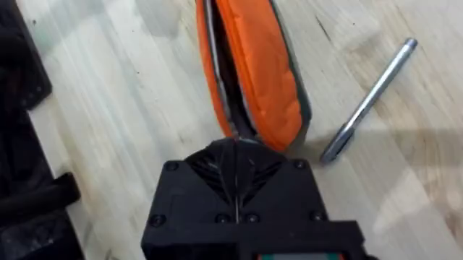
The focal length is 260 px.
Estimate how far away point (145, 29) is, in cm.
35.8
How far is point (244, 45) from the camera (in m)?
0.206
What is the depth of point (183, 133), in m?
0.340
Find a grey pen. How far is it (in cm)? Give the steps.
Location: (369, 101)
Edges: (324, 163), (413, 39)
Span in pixels = √((413 − 324)² + (163 − 39)²) = 153 px
Physical span ≈ 14.3 cm
Depth = focal length × physical span / span in pixels = 260 × 14.3 / 153 = 24.3 cm
